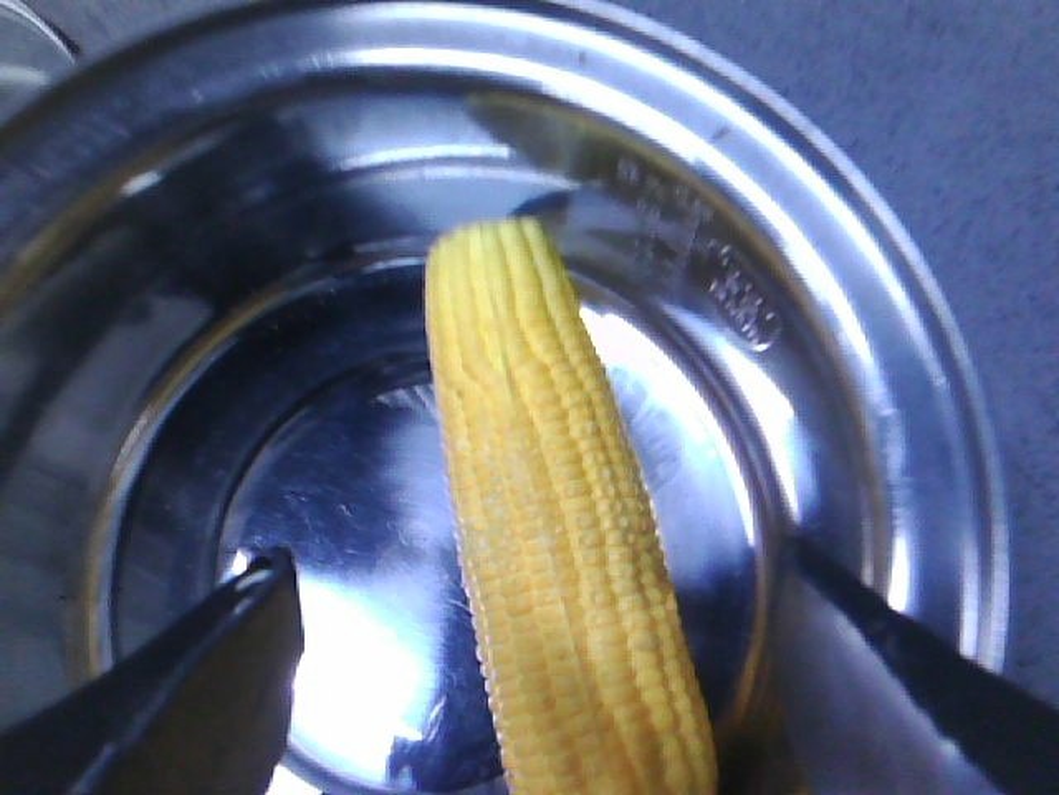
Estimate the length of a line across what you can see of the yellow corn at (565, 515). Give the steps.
Real span ≈ 4.6 cm
Endpoints: (458, 540), (648, 496)
Span in the image = √((648 - 458)² + (540 - 496)²) = 195 px
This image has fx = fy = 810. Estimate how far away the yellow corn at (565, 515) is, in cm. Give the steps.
Distance from the camera = focal length · real span / span in the image = 810 · 4.6 / 195 = 19.1 cm
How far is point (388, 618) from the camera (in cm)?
23.8
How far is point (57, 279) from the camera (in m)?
0.203
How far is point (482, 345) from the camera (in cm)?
20.1
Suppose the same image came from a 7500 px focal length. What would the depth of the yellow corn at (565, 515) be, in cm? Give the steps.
Distance from the camera = focal length · real span / span in the image = 7500 · 4.6 / 195 = 176.9 cm
